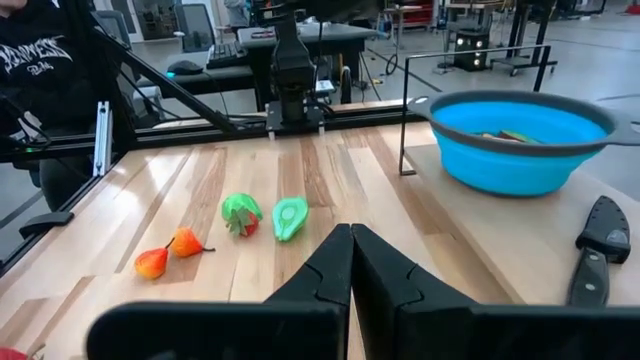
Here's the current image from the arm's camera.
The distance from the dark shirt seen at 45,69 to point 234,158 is 112 cm.
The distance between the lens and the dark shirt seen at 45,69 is 122 cm.
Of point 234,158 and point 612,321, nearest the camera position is point 612,321.
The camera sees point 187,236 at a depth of 39 cm.
